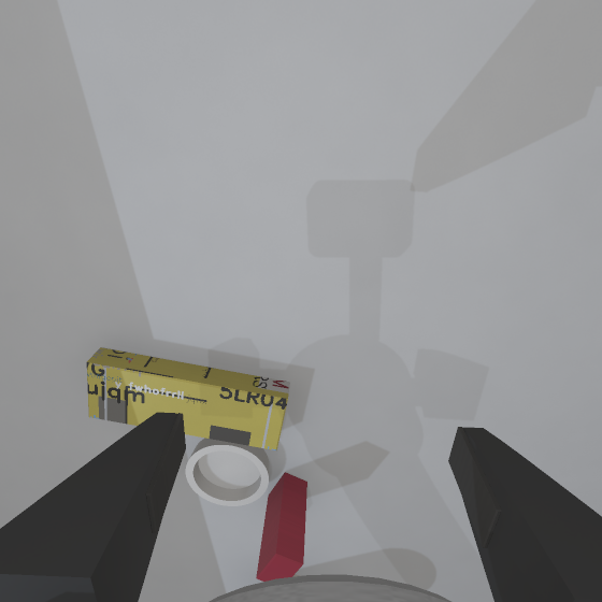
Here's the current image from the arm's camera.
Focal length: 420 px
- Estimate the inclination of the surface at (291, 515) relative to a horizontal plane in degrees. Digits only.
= 90
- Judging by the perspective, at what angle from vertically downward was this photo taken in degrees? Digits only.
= 25
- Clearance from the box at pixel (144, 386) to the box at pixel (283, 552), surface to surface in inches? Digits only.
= 1.3
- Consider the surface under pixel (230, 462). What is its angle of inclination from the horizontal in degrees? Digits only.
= 0
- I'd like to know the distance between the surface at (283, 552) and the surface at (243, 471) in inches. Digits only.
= 2.3
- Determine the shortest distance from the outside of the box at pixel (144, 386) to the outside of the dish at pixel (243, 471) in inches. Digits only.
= 0.3
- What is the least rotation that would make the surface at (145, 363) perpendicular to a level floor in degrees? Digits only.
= 0
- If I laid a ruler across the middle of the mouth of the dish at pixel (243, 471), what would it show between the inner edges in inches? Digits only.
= 1.7
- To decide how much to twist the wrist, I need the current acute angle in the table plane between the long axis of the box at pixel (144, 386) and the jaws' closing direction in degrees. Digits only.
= 7
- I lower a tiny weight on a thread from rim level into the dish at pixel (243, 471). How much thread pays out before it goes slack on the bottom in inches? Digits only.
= 0.3
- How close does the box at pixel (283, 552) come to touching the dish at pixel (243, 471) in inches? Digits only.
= 0.3
